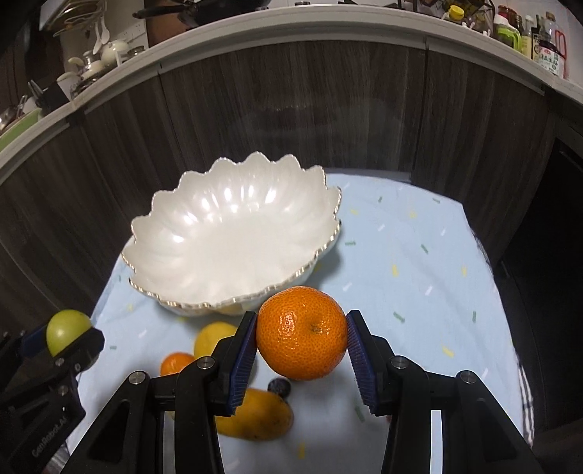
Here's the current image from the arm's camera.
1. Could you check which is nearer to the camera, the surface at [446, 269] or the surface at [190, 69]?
The surface at [446, 269] is closest.
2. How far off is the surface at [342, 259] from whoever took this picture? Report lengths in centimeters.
I'd estimate 29.2 centimetres.
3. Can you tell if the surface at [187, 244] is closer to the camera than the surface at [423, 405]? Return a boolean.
false
